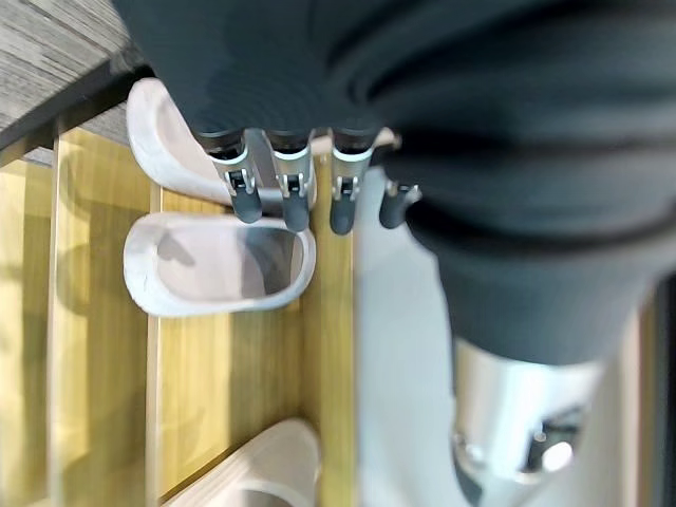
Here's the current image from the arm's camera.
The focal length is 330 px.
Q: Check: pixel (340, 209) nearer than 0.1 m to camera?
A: no
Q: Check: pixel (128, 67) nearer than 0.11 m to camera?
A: no
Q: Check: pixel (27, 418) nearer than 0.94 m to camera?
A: yes
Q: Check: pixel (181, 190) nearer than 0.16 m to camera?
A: no
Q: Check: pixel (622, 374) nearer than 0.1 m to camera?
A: no
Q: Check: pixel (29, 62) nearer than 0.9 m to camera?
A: yes
